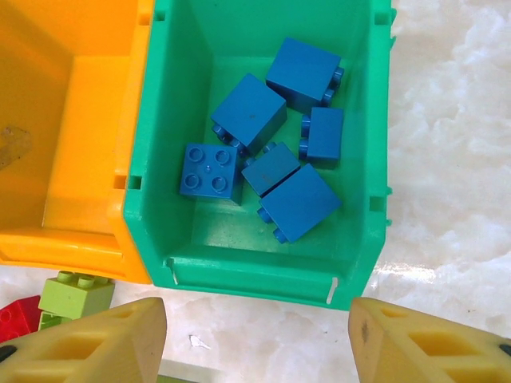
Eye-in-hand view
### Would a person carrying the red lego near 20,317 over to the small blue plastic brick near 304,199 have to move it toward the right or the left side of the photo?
right

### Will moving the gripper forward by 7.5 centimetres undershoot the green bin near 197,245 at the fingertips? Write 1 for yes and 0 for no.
1

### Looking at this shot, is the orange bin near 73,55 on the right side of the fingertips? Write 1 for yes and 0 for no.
0

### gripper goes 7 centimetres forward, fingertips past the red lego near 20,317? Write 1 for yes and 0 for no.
0

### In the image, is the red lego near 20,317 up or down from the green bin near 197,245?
down

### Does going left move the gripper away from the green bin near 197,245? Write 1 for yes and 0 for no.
0

